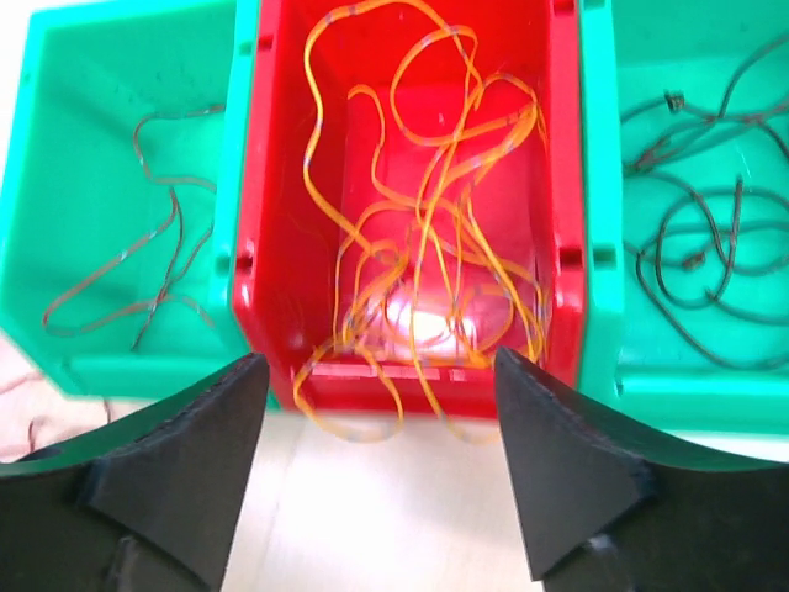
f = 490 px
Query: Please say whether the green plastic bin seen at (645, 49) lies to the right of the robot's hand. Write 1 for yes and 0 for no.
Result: 1
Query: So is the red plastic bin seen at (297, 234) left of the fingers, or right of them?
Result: Left!
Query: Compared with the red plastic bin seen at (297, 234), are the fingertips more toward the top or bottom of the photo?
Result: The fingertips are closer to the bottom edge than the red plastic bin seen at (297, 234).
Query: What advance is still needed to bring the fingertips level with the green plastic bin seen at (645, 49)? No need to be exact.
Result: Looks like 14 centimeters.
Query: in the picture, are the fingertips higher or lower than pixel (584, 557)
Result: The fingertips are higher in the picture.
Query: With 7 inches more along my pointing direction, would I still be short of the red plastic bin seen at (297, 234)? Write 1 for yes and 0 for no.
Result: 0
